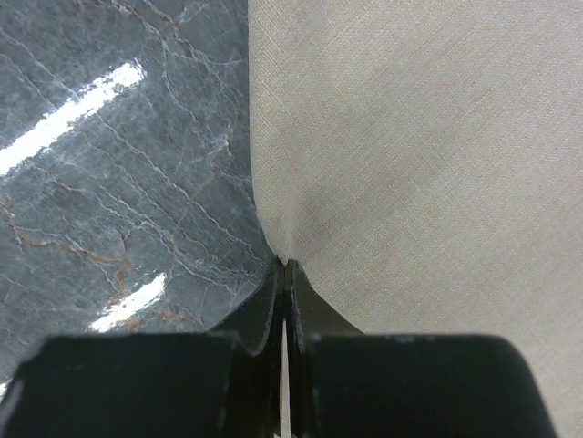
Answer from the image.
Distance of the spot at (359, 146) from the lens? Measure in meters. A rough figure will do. 0.15
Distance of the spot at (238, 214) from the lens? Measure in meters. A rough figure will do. 0.14
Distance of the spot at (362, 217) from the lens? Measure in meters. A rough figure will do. 0.16
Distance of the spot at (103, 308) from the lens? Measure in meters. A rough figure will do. 0.14
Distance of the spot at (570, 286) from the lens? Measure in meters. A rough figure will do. 0.19
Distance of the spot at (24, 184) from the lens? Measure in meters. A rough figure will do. 0.13
